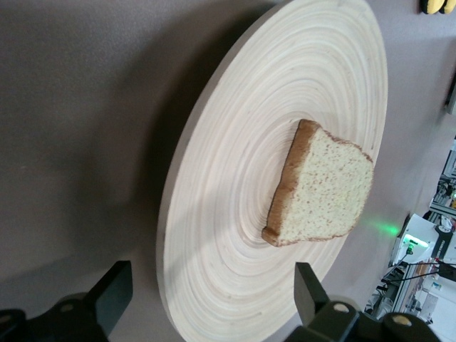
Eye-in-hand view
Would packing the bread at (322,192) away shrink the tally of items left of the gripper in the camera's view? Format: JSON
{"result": "no"}

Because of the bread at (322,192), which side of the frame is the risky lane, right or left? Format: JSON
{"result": "right"}

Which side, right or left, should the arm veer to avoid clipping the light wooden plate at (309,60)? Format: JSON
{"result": "left"}

